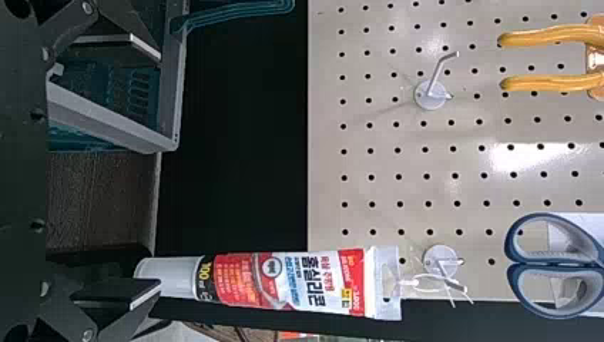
Checking: how far is point (544, 143) from point (459, 91) in inches? Leave out the unit.

3.9

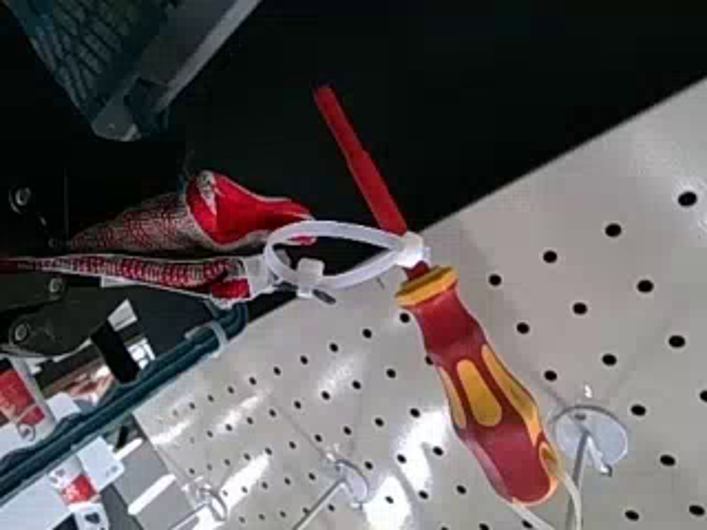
Checking: how far is point (701, 341) from point (595, 312) in inches? Leave out the unit.

1.7

